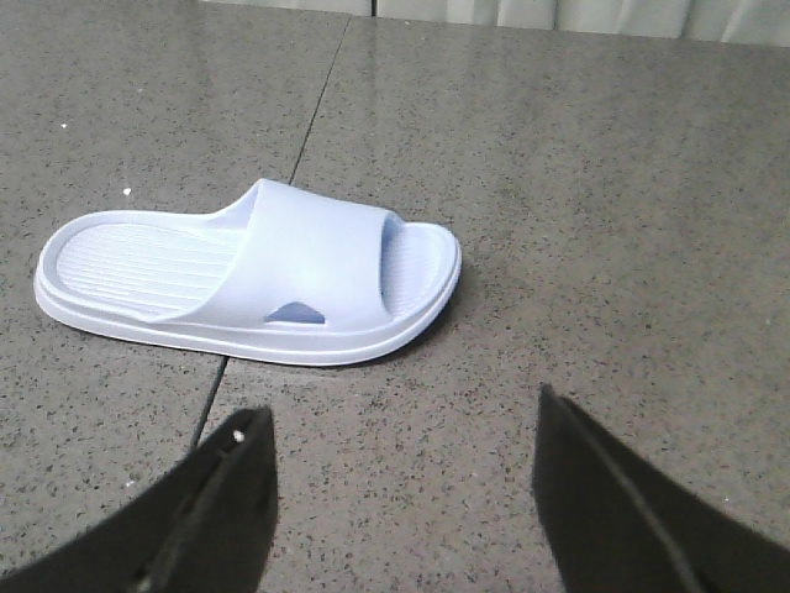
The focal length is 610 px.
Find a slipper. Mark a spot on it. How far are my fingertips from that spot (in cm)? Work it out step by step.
Where the fingertips would meet: at (406, 449), depth ≈ 11.7 cm
Slipper: at (289, 277), depth ≈ 31.5 cm
Forward = object depth - fingertip depth = 31.5 - 11.7 = 19.8 cm
Right of the fingertips ≈ -5.6 cm
Down from the fingertips ≈ -3.4 cm
Distance = √(forward² + right² + down²) = √(19.8² + (-5.6)² + (-3.4)²) = 20.9 cm
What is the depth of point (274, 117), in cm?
50.9
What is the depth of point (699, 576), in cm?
6.1
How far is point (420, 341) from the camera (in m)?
0.345
